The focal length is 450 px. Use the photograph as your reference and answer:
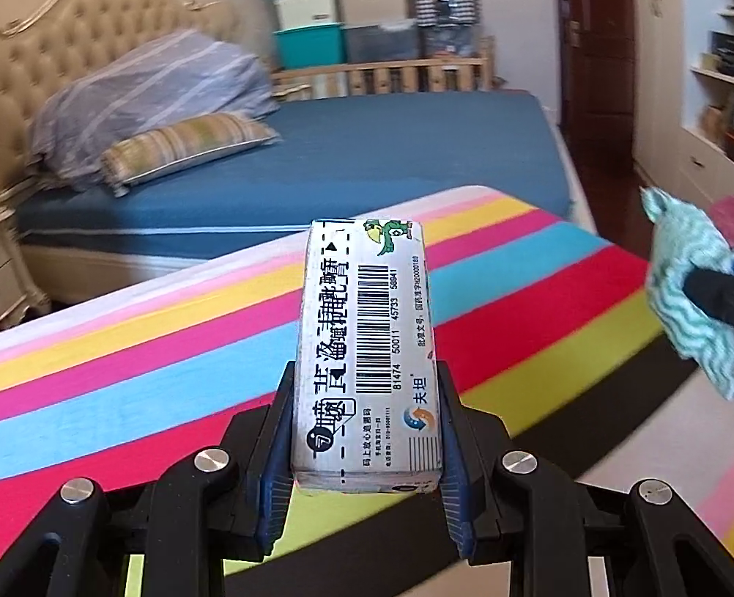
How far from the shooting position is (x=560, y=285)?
350 mm

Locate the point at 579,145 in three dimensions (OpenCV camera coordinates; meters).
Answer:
(1.807, -1.273, 3.378)

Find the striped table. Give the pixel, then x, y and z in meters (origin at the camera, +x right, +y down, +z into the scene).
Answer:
(110, 369), at (-0.199, 0.058, 0.309)

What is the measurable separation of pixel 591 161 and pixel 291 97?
2.36 meters

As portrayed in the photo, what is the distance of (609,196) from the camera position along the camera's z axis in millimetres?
2423

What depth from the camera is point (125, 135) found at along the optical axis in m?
1.45

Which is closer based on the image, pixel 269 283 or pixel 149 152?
pixel 269 283

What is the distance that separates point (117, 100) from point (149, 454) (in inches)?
66.04

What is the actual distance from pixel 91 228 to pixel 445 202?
1248mm

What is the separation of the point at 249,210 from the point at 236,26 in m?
2.41

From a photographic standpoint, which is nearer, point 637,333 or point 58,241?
point 637,333

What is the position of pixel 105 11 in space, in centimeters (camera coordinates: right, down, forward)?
(-133.1, -141.0, 164.6)

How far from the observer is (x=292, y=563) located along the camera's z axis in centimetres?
18.2

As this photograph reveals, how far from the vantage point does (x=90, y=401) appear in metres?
0.28

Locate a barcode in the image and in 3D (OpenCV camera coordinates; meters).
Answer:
(367, 347), at (0.000, 0.012, 0.108)

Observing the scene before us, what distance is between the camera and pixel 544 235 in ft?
1.39

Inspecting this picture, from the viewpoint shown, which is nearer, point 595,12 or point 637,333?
point 637,333

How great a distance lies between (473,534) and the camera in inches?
2.54

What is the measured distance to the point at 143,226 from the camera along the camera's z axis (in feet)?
3.86
